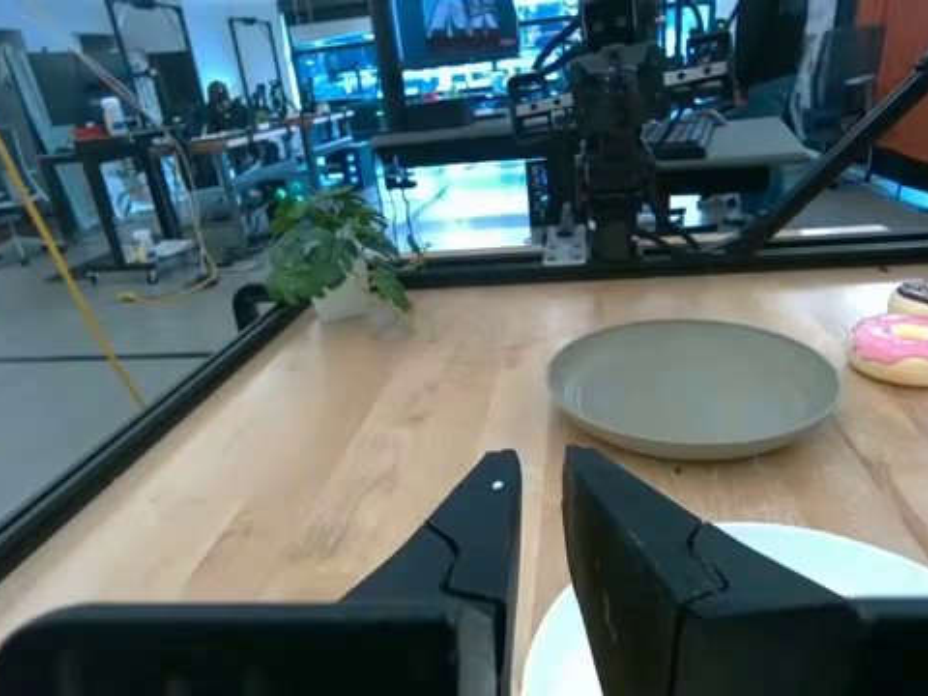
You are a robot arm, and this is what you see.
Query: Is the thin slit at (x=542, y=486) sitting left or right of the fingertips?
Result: Right.
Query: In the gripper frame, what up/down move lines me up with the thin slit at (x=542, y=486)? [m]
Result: 0.150 m down.
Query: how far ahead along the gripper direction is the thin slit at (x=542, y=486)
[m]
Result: 0.234 m.
